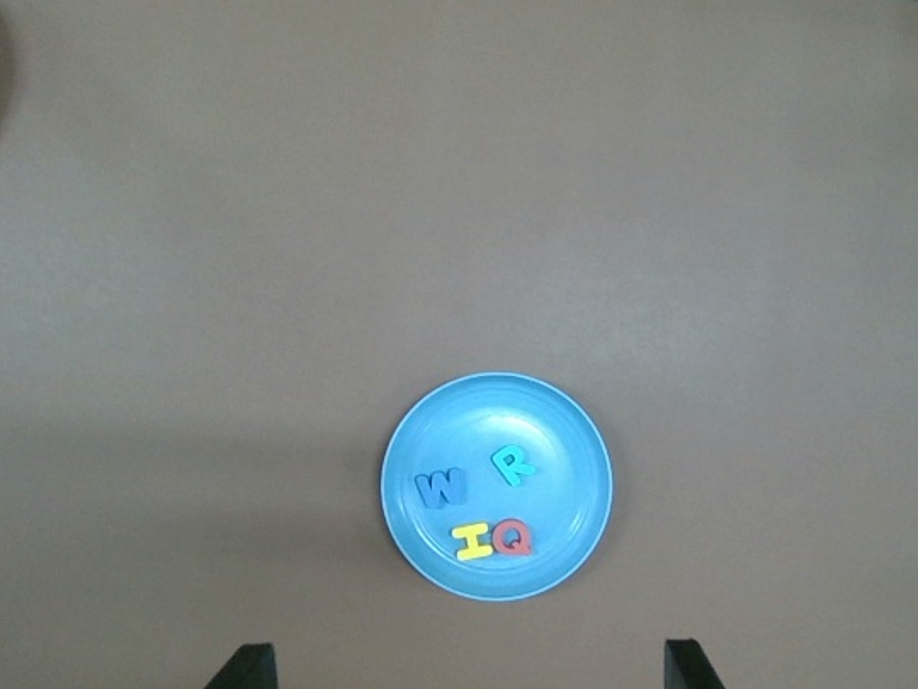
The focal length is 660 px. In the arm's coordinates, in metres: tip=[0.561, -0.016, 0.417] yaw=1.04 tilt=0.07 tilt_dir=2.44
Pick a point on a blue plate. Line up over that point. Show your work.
Blue plate: pixel (498, 477)
Going straight down, the gripper lands at: (493, 457)
Gap right in the image ≈ 0.005 m
Gap up in the image ≈ -0.018 m
Image right, in the arm's axes = (cos(yaw), sin(yaw)) = (cos(1.04), sin(1.04)) = (0.506, 0.862)
Image up, in the arm's axes = (-sin(yaw), cos(yaw)) = (-0.862, 0.506)
Move = gap right · image right + gap up · image up = 0.005 · (0.506, 0.862) + (-0.018) · (-0.862, 0.506) = (0.018, -0.005) m
Target = tip + move = (0.561, -0.016) + (0.018, -0.005) = (0.579, -0.021) m
Distance to move = √(0.018² + (-0.005)²) = 0.019 m
Lined up to begin with (within 0.02 m)? 0.019 < 0.02, so yes
